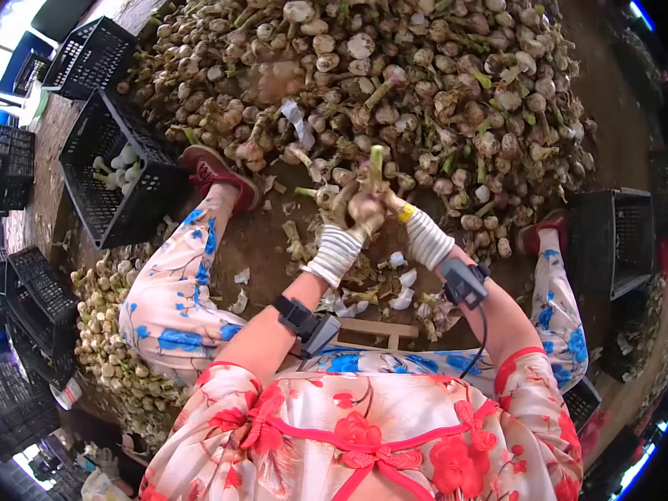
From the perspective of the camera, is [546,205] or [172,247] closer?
[172,247]

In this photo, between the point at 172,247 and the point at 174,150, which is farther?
the point at 174,150

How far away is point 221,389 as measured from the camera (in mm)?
230

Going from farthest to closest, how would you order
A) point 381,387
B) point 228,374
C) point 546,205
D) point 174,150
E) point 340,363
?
point 174,150 > point 546,205 > point 340,363 > point 228,374 > point 381,387

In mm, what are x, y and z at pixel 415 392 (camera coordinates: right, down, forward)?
(82, 140, 217)

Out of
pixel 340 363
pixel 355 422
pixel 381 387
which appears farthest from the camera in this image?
pixel 340 363

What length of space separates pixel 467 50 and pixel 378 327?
2.277ft

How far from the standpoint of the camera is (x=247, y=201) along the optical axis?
0.610 meters

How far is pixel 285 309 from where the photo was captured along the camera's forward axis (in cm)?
32.5

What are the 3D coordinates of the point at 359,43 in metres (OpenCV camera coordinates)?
(0.058, -0.414, 0.392)

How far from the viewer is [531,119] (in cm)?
35.1

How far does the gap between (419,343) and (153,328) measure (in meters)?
0.592

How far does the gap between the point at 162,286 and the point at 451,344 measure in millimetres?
653

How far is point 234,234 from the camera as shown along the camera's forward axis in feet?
2.074

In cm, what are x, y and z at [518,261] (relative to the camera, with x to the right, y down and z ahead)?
(51.6, 3.6, 58.0)

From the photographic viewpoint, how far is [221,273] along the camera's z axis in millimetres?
647

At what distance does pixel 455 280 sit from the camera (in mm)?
303

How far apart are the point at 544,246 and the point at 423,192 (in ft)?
1.128

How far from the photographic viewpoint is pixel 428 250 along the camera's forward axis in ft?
1.152

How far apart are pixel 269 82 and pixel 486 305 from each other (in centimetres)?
64.4

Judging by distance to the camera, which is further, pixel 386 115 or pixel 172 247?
pixel 386 115

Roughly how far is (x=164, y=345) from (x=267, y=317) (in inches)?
6.55

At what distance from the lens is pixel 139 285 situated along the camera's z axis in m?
0.315
